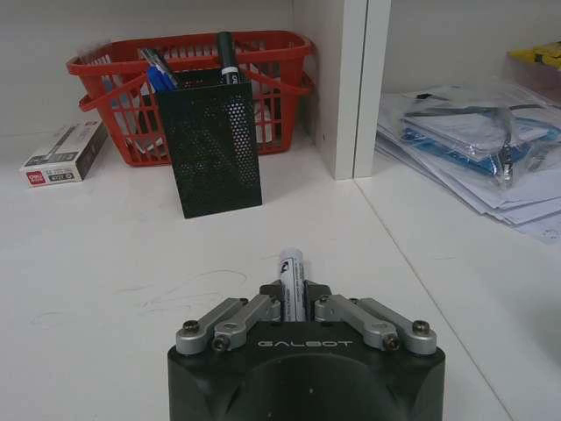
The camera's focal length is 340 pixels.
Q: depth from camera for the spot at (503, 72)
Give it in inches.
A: 21.6in
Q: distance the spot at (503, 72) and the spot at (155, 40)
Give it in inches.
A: 21.2in
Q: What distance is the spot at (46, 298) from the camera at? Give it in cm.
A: 23.2cm
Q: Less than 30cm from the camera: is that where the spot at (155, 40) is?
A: no
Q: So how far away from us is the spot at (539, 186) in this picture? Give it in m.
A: 0.293m
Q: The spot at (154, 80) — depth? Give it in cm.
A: 23.6cm
